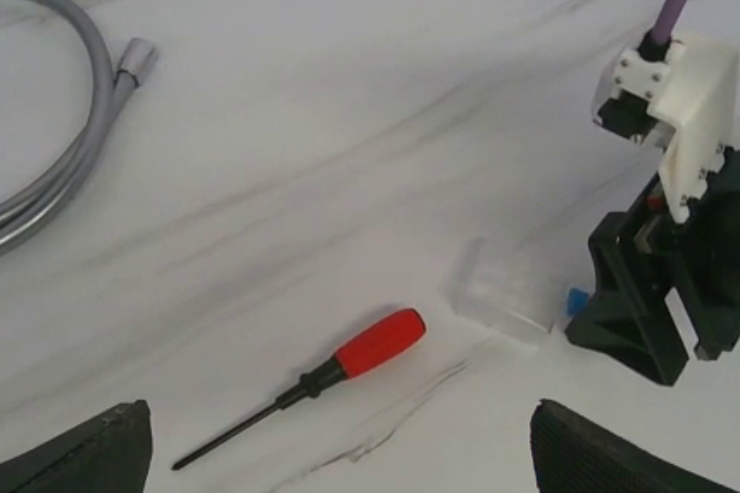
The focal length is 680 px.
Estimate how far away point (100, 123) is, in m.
0.452
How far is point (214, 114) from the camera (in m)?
0.486
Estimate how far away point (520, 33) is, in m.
0.545
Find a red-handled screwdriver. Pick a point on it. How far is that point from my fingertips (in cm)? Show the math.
Where the fingertips would meet: at (311, 409), depth ≈ 15.0 cm
Red-handled screwdriver: at (395, 333), depth ≈ 39.8 cm
Forward = object depth − fingertip depth = 39.8 − 15.0 = 24.8 cm
Right of the fingertips ≈ 3.9 cm
Down from the fingertips ≈ -1.5 cm
Distance = √(forward² + right² + down²) = √(24.8² + 3.9² + (-1.5)²) = 25.1 cm
